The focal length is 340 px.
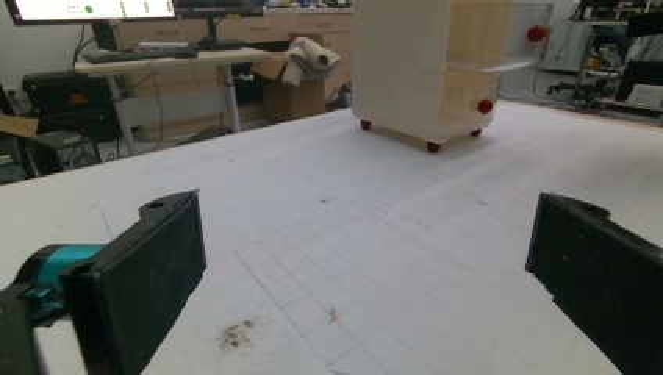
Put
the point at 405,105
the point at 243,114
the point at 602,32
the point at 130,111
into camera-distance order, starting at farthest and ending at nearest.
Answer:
the point at 602,32 > the point at 243,114 > the point at 130,111 > the point at 405,105

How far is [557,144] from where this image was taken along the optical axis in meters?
0.453

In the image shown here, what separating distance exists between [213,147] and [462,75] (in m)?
0.331

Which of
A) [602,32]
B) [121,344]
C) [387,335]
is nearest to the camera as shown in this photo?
[121,344]

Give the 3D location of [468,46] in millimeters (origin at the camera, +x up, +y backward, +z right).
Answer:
(157, -374, 151)

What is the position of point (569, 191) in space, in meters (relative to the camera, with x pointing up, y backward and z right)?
(-0.004, -0.334, 0.236)

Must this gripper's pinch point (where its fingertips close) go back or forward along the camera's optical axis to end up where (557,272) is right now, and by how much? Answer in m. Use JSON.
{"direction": "back", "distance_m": 0.030}

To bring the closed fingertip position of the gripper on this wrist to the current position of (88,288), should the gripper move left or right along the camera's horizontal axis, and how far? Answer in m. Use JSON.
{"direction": "left", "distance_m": 0.046}

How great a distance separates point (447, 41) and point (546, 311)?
279 mm

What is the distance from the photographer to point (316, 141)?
1.575 ft

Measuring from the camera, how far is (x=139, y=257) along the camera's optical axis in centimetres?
6.2

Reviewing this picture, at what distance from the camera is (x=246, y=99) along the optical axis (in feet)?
8.082

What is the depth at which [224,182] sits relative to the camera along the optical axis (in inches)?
14.48

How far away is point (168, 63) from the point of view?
1.365m

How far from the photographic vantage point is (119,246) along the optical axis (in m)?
0.062

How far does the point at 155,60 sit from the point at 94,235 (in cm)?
139.3

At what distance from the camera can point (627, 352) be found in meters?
0.066

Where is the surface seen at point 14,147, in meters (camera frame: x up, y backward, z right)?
(0.159, -1.335, -1.255)

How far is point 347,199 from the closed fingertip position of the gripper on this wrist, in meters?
0.216

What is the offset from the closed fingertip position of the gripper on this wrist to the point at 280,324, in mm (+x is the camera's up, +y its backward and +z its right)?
(-72, -83, -39)

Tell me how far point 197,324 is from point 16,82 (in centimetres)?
272.4

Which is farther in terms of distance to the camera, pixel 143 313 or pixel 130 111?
pixel 130 111

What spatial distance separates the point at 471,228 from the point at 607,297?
21.8 centimetres

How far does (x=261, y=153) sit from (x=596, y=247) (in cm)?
40.2

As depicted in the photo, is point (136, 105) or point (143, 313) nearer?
point (143, 313)

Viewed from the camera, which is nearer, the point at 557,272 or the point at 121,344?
the point at 121,344

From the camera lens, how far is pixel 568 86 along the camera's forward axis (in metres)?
3.043
